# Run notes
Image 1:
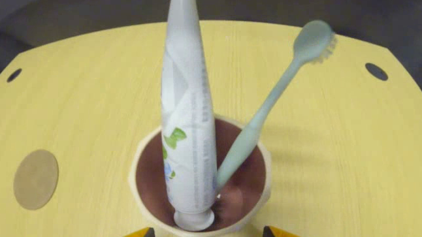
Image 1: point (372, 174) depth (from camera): 19.0 cm
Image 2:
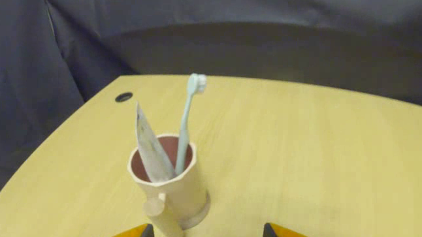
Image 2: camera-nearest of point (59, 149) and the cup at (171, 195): the cup at (171, 195)
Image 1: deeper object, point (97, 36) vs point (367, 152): point (97, 36)
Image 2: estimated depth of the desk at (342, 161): 26.7 cm
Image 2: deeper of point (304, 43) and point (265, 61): point (265, 61)
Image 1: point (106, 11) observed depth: 37.7 cm
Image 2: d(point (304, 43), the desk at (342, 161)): 31.0 cm
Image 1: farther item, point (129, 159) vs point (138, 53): point (138, 53)
